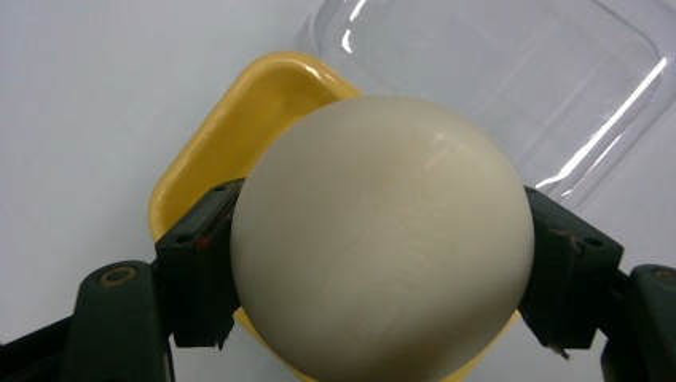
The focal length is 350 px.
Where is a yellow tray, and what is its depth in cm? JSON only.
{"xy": [287, 83], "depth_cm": 13.5}
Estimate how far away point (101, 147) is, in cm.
17.6
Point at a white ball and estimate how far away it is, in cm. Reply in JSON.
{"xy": [381, 242], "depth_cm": 6.6}
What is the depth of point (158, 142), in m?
0.17
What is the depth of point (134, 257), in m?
0.17
